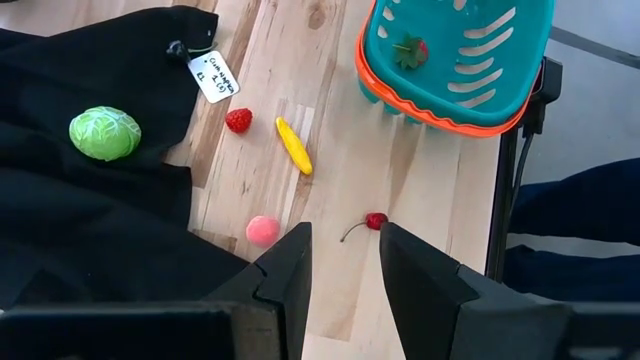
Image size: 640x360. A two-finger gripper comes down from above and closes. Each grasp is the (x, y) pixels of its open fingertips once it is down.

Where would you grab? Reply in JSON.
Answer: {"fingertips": [[236, 237], [289, 220]]}

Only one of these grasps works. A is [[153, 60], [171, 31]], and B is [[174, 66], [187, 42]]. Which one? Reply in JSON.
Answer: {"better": "B", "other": "slips"}

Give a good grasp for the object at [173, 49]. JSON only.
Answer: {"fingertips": [[170, 68], [187, 38]]}

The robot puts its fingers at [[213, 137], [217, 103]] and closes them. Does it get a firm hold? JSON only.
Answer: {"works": false, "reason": "misses"}

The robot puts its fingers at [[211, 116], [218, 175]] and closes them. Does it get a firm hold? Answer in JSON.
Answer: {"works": false, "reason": "misses"}

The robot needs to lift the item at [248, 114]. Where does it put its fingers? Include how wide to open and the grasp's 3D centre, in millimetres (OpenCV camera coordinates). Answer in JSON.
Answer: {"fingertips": [[217, 126], [262, 119]], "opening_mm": 47, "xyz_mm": [-85, -62, 335]}

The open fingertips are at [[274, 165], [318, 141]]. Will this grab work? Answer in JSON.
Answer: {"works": true}

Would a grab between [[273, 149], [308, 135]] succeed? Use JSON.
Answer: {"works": true}

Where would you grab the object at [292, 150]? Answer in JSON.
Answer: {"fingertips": [[277, 155], [308, 139]]}

